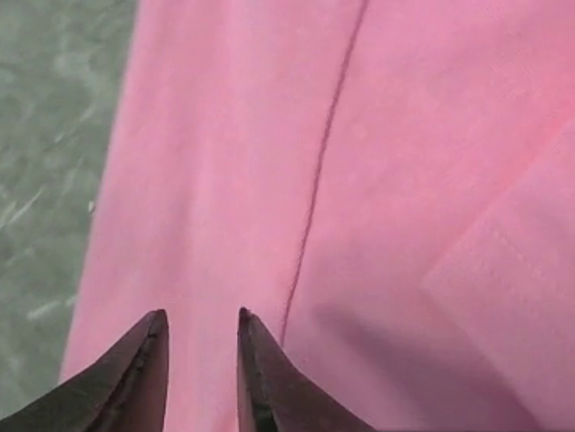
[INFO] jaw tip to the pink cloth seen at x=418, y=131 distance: 7.1 cm.
